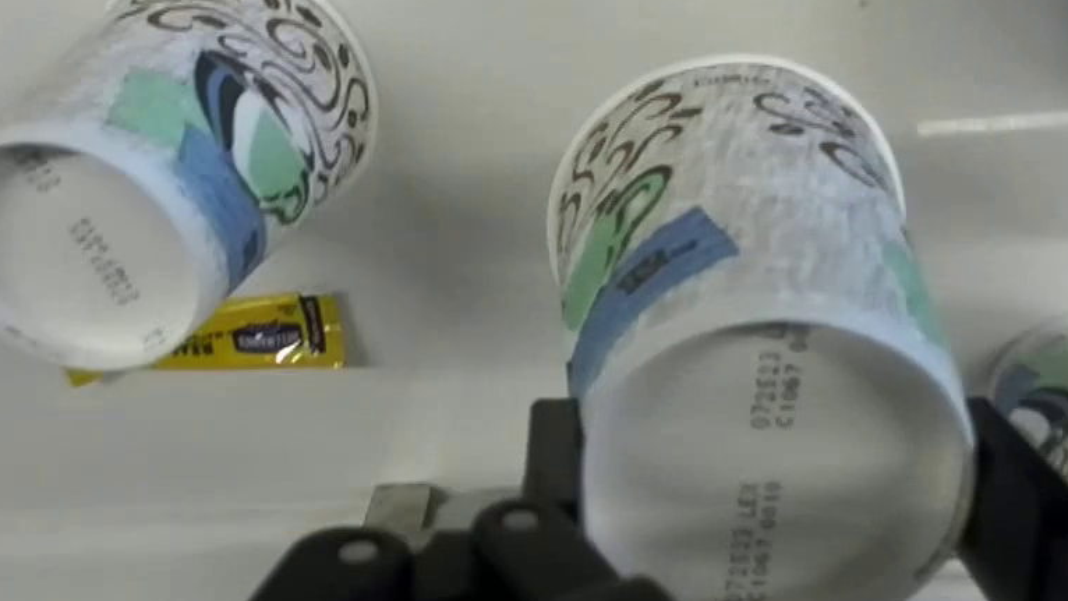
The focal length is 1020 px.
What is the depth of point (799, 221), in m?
0.162
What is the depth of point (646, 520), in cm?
15.8
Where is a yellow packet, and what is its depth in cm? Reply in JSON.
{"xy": [276, 331], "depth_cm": 36.8}
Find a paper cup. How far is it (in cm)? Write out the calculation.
Position in the image: (190, 133)
Opposite edges: (62, 64), (254, 267)
Size in the image = √((254 - 62)² + (267 - 64)²) = 279 px
Physical size ≈ 6.4 cm
Depth = focal length × physical size / size in the image = 1020 × 6.4 / 279 = 23.4 cm
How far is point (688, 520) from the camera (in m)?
0.158
